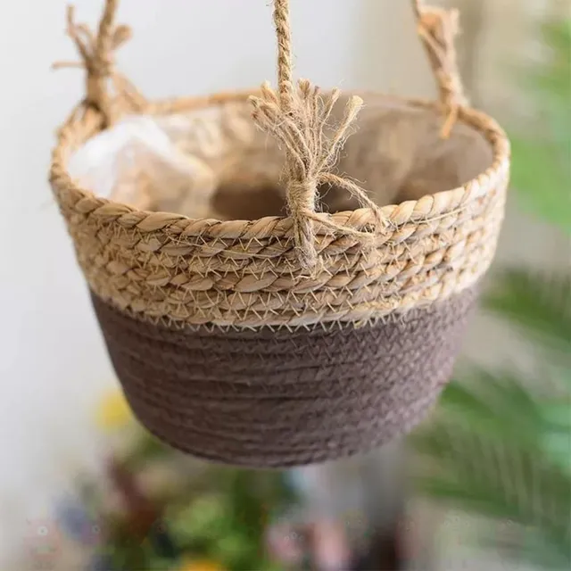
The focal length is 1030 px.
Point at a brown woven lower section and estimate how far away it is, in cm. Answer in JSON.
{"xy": [285, 383], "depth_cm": 42.5}
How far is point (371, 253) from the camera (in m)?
0.39
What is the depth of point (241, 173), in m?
0.58
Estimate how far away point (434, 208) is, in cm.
40.0
